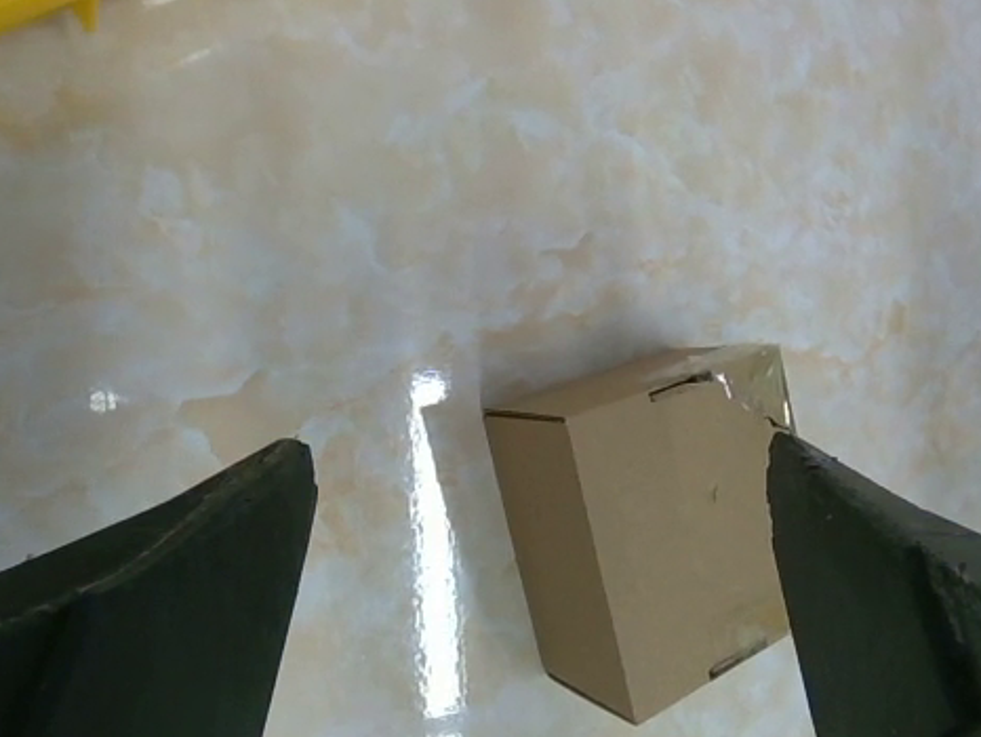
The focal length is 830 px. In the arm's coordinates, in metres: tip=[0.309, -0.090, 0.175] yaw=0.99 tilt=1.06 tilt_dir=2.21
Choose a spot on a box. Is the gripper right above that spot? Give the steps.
Box: at (634, 466)
Going straight down, the gripper lands at: (303, 446)
Gap right in the picture ≈ 0.098 m
Gap up in the picture ≈ -0.007 m
Picture right, in the arm's axes = (cos(yaw), sin(yaw)) = (cos(0.99), sin(0.99)) = (0.549, 0.836)
Picture up, in the arm's axes = (-sin(yaw), cos(yaw)) = (-0.836, 0.549)
Move = gap right × picture right + gap up × picture up = 0.098 × (0.549, 0.836) + (-0.007) × (-0.836, 0.549) = (0.060, 0.078) m
New position = tip + move = (0.309, -0.090) + (0.060, 0.078) = (0.369, -0.012) m
Distance to move = √(0.060² + 0.078²) = 0.098 m
Lined up (within 0.02 m)? 0.098 ≥ 0.02, so no
